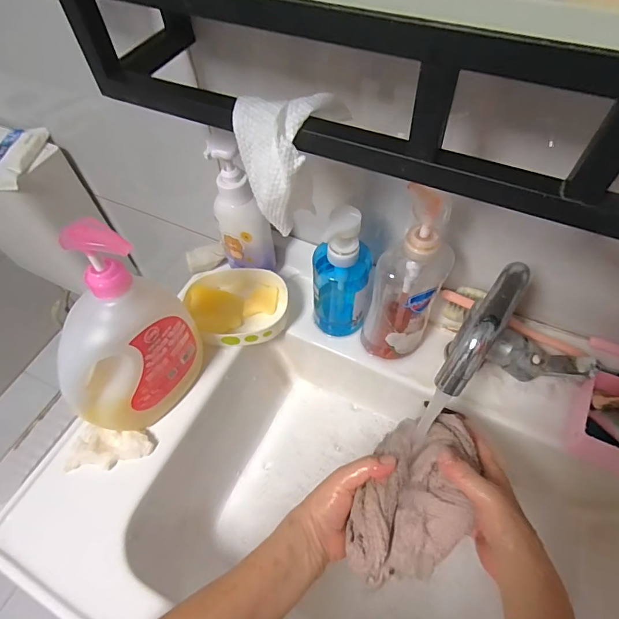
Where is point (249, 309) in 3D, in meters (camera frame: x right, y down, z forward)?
(-0.083, 0.000, 0.559)

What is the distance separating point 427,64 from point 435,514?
0.36 meters

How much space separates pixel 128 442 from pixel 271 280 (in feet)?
0.88

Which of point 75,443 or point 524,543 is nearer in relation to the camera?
point 524,543

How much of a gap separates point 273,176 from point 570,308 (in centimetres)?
38.2

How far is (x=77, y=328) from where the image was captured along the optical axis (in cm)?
38.5

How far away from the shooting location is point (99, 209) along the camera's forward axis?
83.0cm

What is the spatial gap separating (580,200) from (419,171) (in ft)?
0.33

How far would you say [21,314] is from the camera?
4.818 ft

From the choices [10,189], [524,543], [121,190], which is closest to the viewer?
[524,543]

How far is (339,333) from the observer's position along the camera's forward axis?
21.85 inches

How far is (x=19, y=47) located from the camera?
29.35 inches

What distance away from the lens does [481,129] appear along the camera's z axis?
36.8 centimetres

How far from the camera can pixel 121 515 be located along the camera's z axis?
45.2 cm

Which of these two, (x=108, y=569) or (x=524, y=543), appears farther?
(x=108, y=569)

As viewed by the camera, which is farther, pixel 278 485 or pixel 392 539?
pixel 278 485

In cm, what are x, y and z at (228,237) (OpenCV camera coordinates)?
(-10.6, -9.4, 53.2)

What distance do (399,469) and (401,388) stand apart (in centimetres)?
15.9

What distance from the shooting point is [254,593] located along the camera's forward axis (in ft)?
1.09

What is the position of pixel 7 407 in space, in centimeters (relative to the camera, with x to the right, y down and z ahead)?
(-102.0, 33.1, 138.3)

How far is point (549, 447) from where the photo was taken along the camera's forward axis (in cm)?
46.1

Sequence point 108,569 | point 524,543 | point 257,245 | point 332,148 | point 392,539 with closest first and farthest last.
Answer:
1. point 332,148
2. point 524,543
3. point 392,539
4. point 108,569
5. point 257,245

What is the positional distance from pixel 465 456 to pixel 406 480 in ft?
0.19
